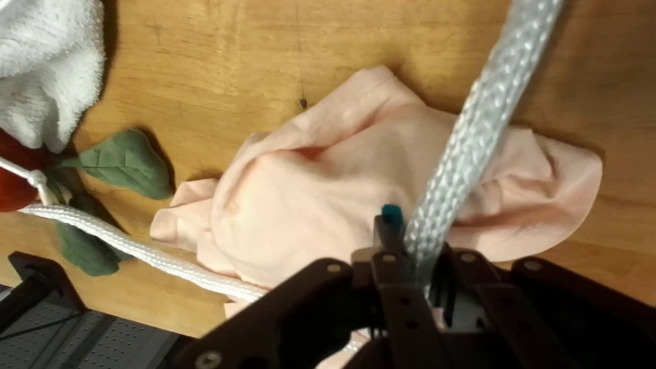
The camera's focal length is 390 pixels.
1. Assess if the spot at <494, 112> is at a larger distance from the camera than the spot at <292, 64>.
Nope.
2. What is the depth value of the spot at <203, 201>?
Maybe 27.7 cm.
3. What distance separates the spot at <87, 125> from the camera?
Maybe 31.8 cm.
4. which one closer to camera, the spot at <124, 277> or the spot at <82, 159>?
That's the spot at <82, 159>.
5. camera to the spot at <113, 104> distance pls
Maybe 29.6 cm.
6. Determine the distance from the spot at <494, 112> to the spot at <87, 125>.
Best guess: 31.5 cm.
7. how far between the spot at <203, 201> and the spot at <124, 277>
Close to 22.1 cm.
